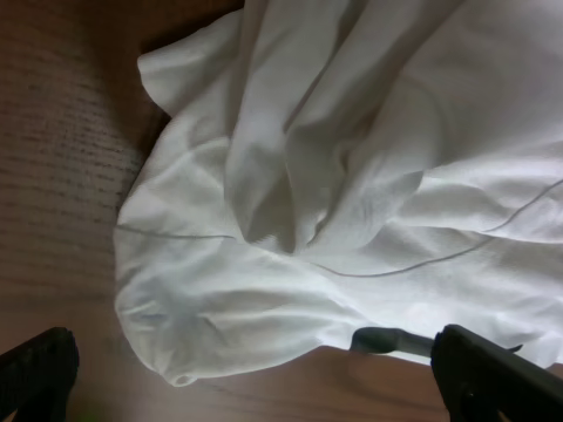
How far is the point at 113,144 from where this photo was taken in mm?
134

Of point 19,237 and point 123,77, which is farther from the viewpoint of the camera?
point 19,237

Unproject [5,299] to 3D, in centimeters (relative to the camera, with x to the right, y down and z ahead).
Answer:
(-12.3, 4.0, 16.0)

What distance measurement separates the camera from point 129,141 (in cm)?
13.5

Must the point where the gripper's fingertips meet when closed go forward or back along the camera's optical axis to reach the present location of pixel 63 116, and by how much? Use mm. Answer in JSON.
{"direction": "forward", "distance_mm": 31}

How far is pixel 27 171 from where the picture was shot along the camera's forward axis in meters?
0.134

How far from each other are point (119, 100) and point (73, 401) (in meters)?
0.173

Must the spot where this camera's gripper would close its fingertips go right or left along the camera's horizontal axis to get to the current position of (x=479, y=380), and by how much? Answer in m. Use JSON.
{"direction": "right", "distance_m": 0.048}

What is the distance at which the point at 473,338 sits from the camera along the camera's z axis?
8.7 cm

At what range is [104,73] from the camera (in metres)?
0.122

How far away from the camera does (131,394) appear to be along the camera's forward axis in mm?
206

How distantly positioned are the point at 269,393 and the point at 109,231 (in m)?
0.138

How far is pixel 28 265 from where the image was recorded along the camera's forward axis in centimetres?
15.3

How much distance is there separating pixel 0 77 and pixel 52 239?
0.064 metres

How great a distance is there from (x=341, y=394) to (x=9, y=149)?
0.716 ft

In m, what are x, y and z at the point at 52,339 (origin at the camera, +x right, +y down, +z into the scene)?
(-0.051, 0.029, 0.081)

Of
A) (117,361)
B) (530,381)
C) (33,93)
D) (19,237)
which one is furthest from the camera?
(117,361)

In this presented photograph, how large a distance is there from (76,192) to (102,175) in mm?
13

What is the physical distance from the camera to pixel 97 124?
0.425 feet

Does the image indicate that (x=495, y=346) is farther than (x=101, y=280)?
No

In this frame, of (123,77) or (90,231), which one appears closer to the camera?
(123,77)

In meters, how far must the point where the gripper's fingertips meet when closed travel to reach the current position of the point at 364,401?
0.182

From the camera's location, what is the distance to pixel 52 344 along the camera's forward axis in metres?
0.081

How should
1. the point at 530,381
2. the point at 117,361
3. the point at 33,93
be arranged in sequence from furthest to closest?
the point at 117,361 > the point at 33,93 > the point at 530,381

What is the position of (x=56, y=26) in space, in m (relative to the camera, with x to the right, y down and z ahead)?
(-0.070, -0.057, 0.112)

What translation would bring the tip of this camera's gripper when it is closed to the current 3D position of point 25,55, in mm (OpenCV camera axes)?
(-74, -83, 20)

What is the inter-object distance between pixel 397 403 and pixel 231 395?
110 millimetres
